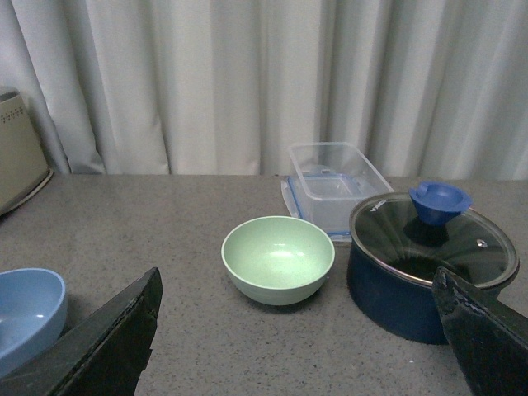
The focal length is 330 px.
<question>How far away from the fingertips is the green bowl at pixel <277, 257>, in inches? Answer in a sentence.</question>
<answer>The Euclidean distance from the gripper fingertips to the green bowl at pixel <277, 257> is 14.1 inches.</answer>
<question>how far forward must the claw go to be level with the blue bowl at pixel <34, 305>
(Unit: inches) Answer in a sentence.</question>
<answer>The axial distance from the jaws to the blue bowl at pixel <34, 305> is 7.4 inches.</answer>
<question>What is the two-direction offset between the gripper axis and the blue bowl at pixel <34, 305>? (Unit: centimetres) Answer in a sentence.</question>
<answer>The in-plane displacement from the gripper axis to the blue bowl at pixel <34, 305> amounts to 27.4 centimetres left and 22.2 centimetres down.</answer>
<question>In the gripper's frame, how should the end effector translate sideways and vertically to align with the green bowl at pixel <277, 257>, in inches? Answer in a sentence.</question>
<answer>In the gripper's own frame, pointing the fingers straight at the green bowl at pixel <277, 257> calls for a shift of 0.4 inches right and 8.8 inches down.</answer>
